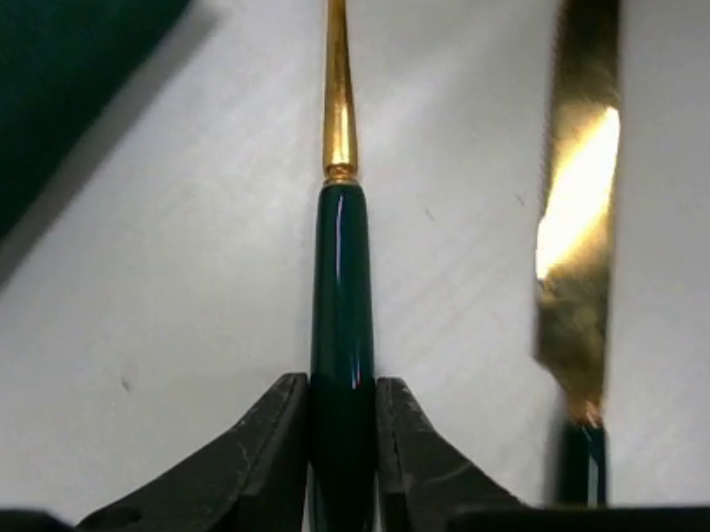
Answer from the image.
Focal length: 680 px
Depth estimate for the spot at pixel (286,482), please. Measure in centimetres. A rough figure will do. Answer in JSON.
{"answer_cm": 10}
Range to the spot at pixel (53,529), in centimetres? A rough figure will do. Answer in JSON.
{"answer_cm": 4}
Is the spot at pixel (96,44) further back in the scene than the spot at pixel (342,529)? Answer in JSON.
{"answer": true}
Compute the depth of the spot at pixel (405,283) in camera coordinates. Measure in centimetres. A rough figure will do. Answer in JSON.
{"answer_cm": 16}
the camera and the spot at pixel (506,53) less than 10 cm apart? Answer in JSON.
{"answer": false}
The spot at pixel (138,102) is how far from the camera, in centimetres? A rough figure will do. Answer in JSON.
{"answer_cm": 16}
